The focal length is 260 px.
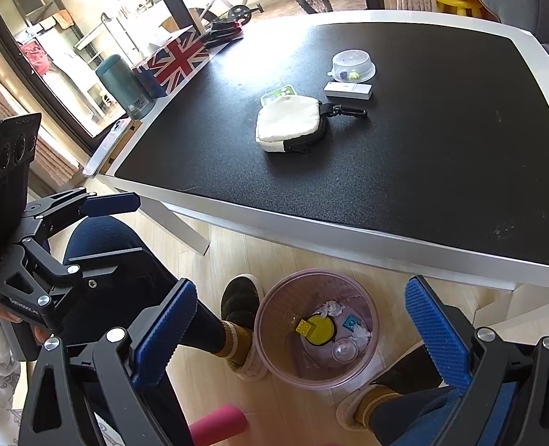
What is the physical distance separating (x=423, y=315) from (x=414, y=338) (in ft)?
1.75

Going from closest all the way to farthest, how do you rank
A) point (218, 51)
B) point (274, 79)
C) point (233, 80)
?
point (274, 79), point (233, 80), point (218, 51)

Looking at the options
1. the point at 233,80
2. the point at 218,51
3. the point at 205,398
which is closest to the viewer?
the point at 233,80

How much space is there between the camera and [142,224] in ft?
3.36

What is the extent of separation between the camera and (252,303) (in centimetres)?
63.6

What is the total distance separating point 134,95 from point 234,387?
72.5 cm

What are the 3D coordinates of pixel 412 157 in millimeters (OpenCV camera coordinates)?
(124, -58, 208)

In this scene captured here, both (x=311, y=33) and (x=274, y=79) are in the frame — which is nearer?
(x=274, y=79)

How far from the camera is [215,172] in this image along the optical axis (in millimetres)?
291

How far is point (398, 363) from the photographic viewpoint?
45.1 centimetres

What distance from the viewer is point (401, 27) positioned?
33.4cm

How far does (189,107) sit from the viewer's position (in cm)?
41.2

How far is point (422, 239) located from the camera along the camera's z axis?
0.17 meters

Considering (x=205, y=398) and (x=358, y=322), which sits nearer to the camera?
(x=358, y=322)

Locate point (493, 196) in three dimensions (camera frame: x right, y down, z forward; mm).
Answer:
(180, -19, 160)

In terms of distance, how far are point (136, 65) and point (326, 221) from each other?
21.60 inches

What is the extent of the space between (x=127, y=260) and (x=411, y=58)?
40.0 centimetres

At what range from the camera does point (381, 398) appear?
1.143ft

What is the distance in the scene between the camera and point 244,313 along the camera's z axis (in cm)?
60.5

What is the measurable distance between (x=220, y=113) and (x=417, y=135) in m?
0.27

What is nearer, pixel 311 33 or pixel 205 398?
pixel 311 33

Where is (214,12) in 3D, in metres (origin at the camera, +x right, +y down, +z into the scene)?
(-0.426, -1.335, 1.252)

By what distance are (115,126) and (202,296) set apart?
1.731 feet
